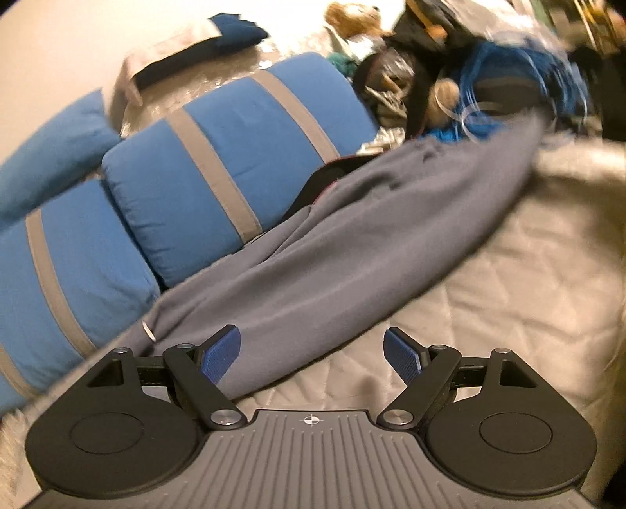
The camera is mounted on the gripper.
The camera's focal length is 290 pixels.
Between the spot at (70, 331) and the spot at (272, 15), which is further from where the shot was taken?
spot at (272, 15)
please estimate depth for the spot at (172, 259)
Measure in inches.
19.4
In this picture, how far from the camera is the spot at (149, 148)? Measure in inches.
18.8
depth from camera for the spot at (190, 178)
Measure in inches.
19.4
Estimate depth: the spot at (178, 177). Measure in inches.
19.2
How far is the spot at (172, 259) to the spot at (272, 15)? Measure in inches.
30.9
